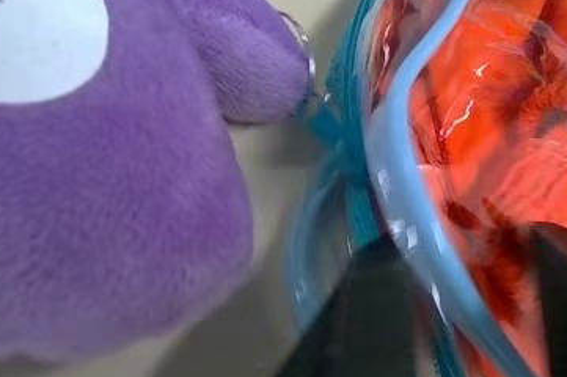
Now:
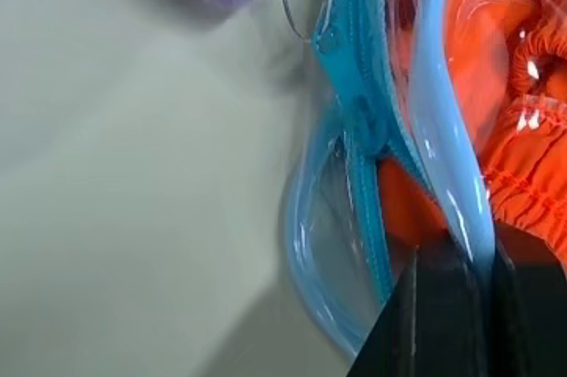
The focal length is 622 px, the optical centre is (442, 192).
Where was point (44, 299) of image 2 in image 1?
out of view
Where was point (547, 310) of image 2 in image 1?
on the gripper
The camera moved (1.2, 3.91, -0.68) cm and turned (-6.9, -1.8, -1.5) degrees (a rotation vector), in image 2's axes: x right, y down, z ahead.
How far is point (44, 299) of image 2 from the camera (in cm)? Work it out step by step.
Match in image 1: out of view, so can't triangulate
Depth by eye: about 9.9 cm
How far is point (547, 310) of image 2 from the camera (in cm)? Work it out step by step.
Match in image 1: it moves with the camera, so can't triangulate
Depth by eye: about 7.0 cm
